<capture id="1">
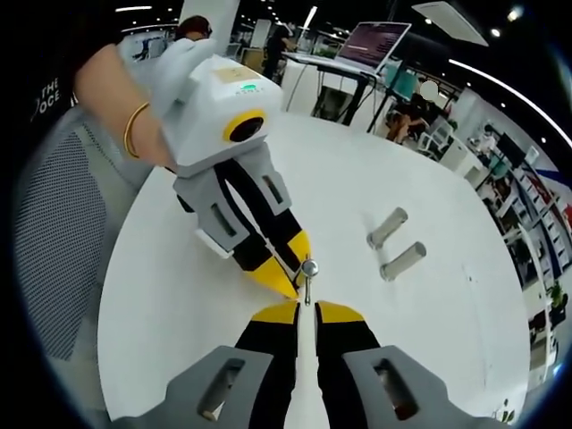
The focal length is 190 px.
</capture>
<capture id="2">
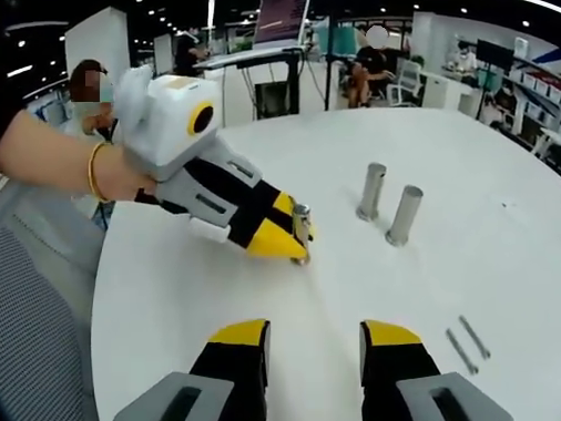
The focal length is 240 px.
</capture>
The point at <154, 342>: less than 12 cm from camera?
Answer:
No.
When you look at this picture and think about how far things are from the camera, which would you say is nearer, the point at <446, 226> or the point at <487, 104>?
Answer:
The point at <446, 226>.
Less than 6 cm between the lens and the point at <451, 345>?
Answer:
No.
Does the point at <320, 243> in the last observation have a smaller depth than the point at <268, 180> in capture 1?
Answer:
No.
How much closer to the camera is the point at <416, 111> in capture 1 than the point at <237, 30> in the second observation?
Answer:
221.3 cm.
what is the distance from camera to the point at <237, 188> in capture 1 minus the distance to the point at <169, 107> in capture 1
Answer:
7.9 cm.
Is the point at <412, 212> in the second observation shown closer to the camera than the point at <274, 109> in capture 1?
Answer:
No.
